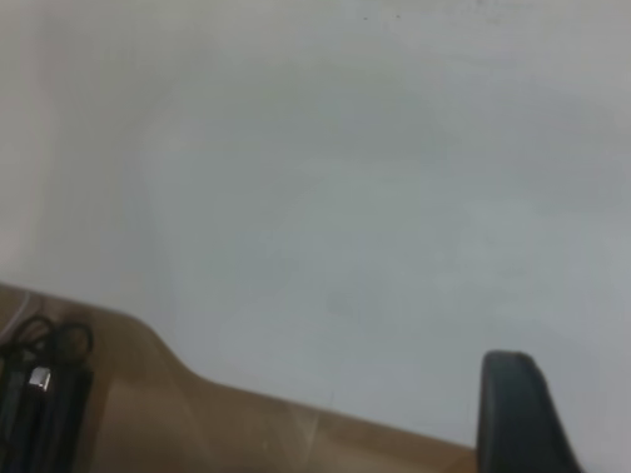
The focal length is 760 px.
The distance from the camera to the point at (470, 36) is 45 cm.
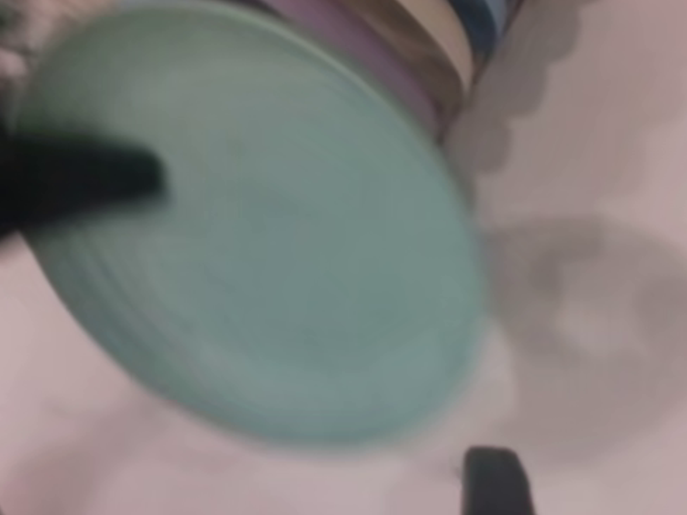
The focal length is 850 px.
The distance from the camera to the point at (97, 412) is 67 cm.
